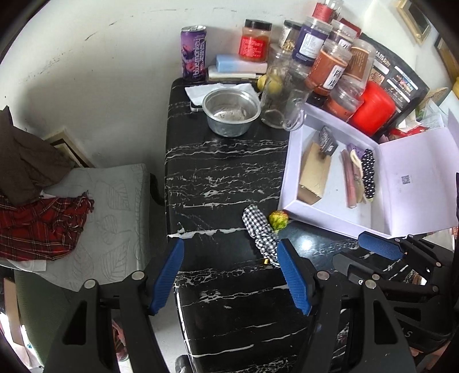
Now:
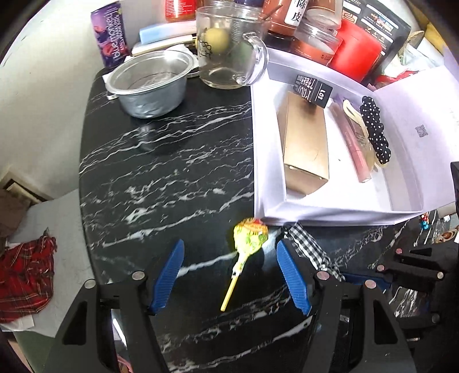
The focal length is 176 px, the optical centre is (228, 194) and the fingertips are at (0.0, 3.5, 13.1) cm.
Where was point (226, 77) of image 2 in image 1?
[276, 118]
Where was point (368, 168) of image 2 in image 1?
[356, 199]
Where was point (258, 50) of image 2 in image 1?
[299, 111]
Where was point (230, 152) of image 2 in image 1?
[270, 171]
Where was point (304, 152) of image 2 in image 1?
[311, 180]
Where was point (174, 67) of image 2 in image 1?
[244, 104]
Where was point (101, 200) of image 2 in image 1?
[186, 179]
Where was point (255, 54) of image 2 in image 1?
[297, 112]
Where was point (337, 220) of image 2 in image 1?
[326, 226]
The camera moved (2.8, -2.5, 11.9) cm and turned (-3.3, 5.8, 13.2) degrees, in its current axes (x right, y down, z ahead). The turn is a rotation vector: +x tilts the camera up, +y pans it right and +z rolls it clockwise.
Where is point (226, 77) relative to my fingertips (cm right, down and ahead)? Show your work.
Same point in image 1: (276, 118)
Lens distortion: too large to triangulate
Depth ~ 18.5 cm
Right of the camera ~ -0.3 cm
Down from the camera ~ -14.5 cm
From the fingertips = (right, down, depth) - fingertips = (-0.3, -14.5, 18.5) - (0.0, 3.5, 13.1) = (-0.3, -18.0, 5.4) cm
If I closed now, would that point be between the fingertips? no
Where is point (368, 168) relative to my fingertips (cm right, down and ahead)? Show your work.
Same point in image 1: (356, 199)
Lens distortion: large, but it mostly cancels out here
Corrected for the turn = (356, 199) rotated by (3.3, -5.8, -13.2) degrees = (328, 163)
Disparity in x = 328 - 368 = -40 px
Pixels from centre = 328 - 228 = 100 px
Depth = (focal length * move right - pixels from centre * move ahead) / disparity = (176 * 2.8 - 100 * 11.9) / (-40) = (492.8 - 1190) / (-40) = -697.2 / (-40) = 17.4 cm
Right of the camera ~ 18.2 cm
Down from the camera ~ -3.3 cm
From the fingertips = (right, down, depth) - fingertips = (18.2, -3.3, 17.4) - (0.0, 3.5, 13.1) = (18.2, -6.8, 4.3) cm
If I closed now, would that point be between the fingertips? no
